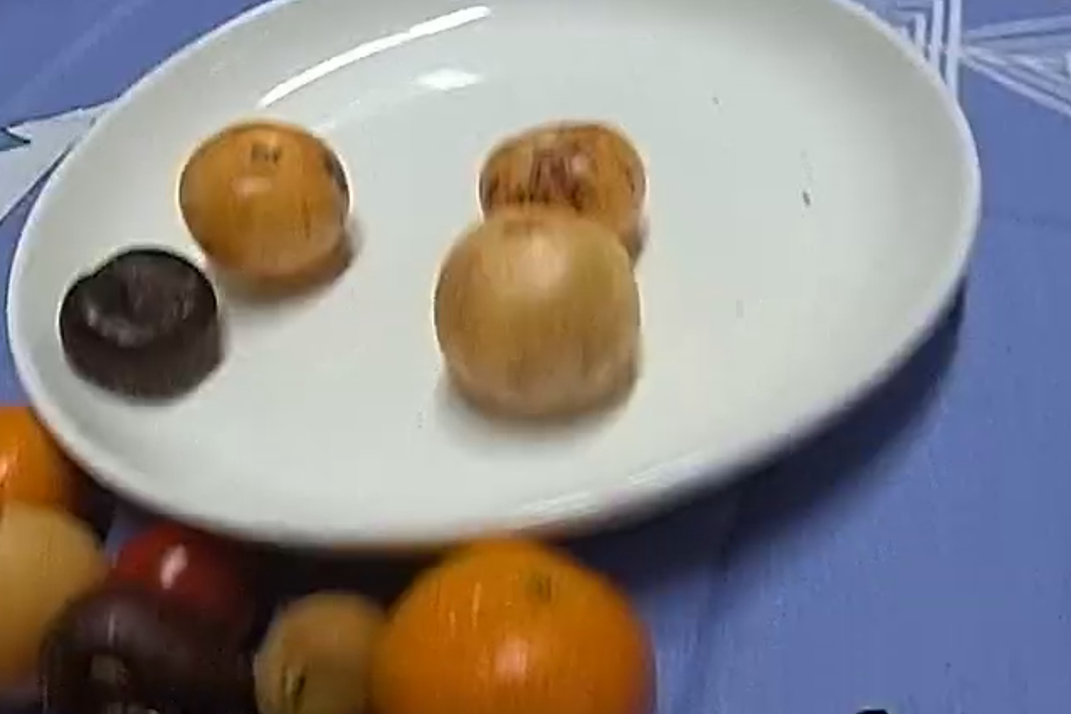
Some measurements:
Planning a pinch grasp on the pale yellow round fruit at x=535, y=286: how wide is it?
4.3 cm
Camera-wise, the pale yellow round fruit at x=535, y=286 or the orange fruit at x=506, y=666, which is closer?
the orange fruit
